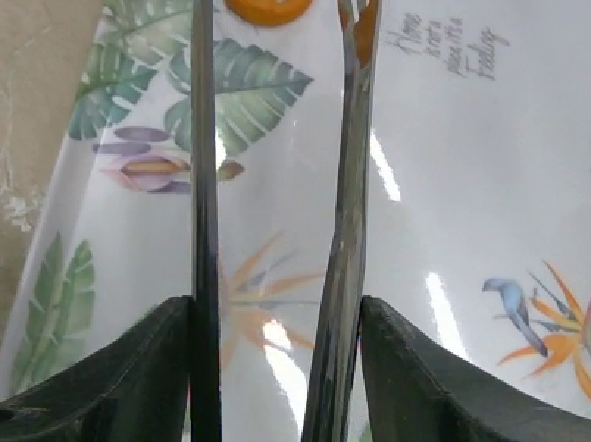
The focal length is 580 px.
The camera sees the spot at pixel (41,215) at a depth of 22.2 cm.
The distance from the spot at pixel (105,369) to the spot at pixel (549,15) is 30.3 cm.
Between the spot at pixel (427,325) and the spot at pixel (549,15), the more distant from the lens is the spot at pixel (549,15).
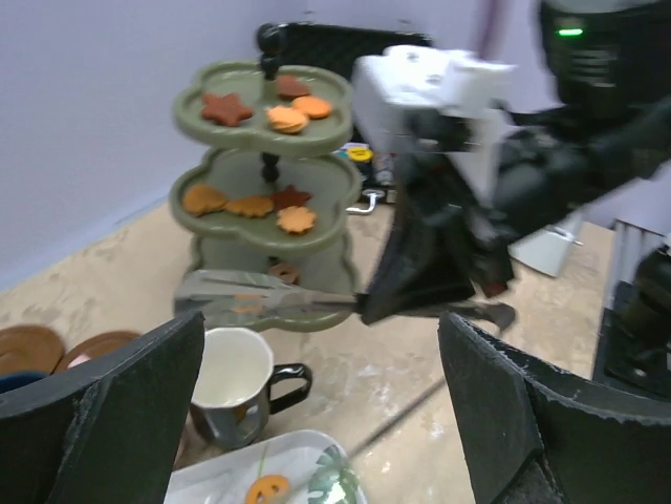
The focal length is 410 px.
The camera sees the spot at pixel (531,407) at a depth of 7.9 cm.
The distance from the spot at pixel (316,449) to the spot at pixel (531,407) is 38.0 cm.
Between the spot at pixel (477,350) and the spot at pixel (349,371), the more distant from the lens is the spot at pixel (349,371).
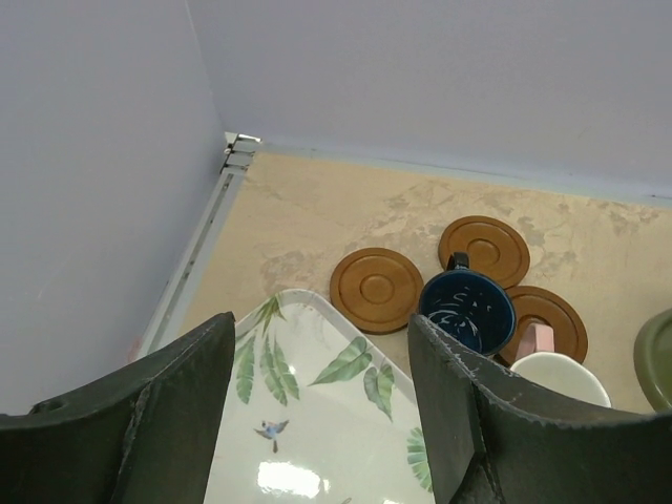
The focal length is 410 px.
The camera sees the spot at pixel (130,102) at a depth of 41.7 cm.
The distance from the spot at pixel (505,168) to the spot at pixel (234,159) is 40.4 cm.
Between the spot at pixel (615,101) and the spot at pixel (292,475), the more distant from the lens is the spot at pixel (615,101).
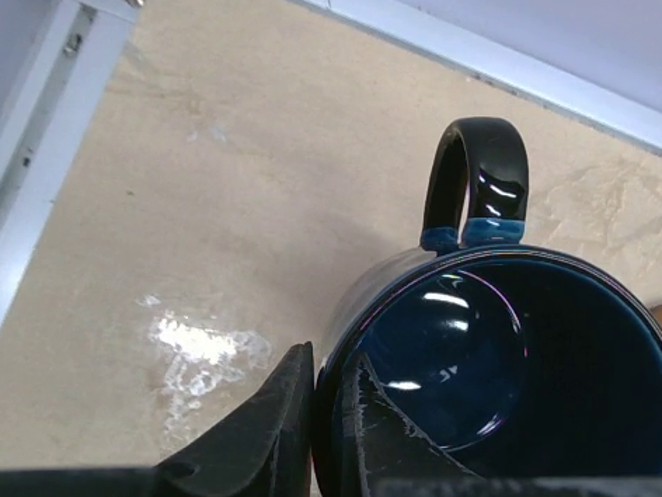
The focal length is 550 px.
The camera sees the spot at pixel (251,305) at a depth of 26.0 cm.
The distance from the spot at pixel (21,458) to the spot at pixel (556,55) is 33.3 cm.
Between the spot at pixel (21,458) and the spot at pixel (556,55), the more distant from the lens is the spot at pixel (556,55).
